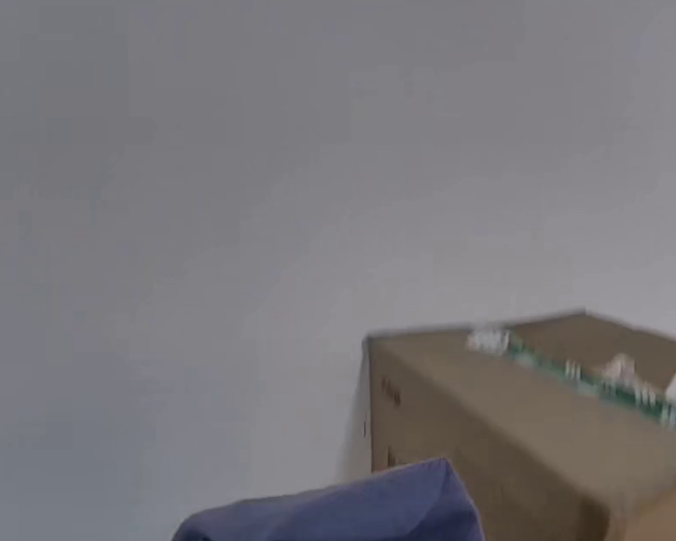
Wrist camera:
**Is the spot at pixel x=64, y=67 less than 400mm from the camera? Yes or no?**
No

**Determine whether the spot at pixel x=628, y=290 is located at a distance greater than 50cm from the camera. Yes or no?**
Yes

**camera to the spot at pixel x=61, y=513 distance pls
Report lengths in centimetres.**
76.3cm

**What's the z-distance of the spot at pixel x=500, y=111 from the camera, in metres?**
0.987m

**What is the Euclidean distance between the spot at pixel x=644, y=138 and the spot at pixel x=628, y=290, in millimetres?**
397mm

